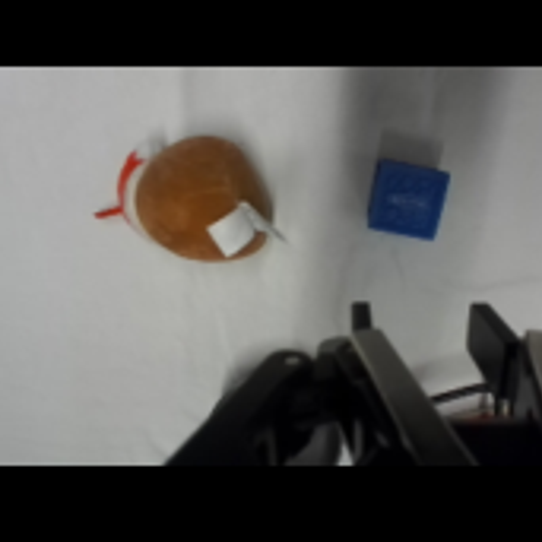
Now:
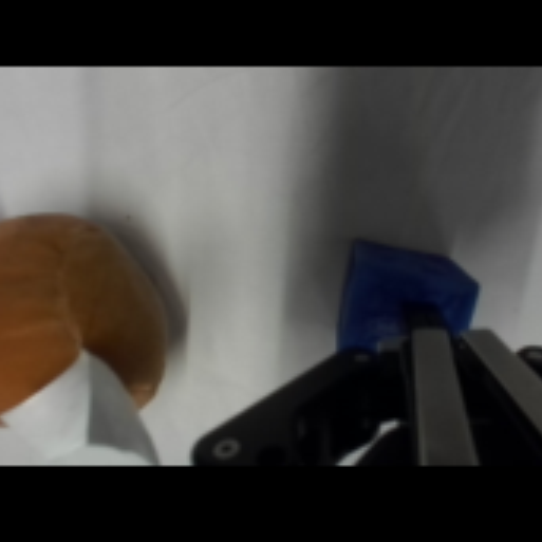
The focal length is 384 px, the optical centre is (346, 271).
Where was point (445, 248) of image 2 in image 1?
[435, 163]
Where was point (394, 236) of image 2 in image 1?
[403, 155]
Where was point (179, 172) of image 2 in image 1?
[272, 114]
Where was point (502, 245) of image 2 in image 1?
[470, 161]
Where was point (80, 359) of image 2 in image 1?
[239, 206]
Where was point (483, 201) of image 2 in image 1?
[458, 132]
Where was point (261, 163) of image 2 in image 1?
[322, 108]
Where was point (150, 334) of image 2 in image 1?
[263, 205]
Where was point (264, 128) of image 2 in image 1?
[325, 86]
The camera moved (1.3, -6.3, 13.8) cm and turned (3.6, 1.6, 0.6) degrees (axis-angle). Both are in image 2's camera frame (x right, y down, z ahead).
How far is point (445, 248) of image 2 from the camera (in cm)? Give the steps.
Same point in image 1: (435, 163)
Lens distortion: small
With the camera's turn undone = (435, 163) rotated by (-3.6, -1.6, -0.6) degrees = (422, 188)
Disparity in y = 188 - 248 = -60 px
Pixels from centre = 188 - 271 = -83 px
Depth = (focal length * move down - pixels from centre * move ahead) / disparity = (384 * (-6.3) - (-83) * 13.8) / (-60) = (-2419.2 - (-1145.4)) / (-60) = -1273.8 / (-60) = 21.2 cm
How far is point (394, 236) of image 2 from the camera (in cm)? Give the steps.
Same point in image 1: (403, 155)
Lens distortion: small
With the camera's turn undone = (403, 155) rotated by (-3.6, -1.6, -0.6) degrees = (390, 181)
Disparity in y = 181 - 236 = -55 px
Pixels from centre = 181 - 271 = -90 px
Depth = (focal length * move down - pixels from centre * move ahead) / disparity = (384 * (-6.3) - (-90) * 13.8) / (-55) = (-2419.2 - (-1242)) / (-55) = -1177.2 / (-55) = 21.4 cm
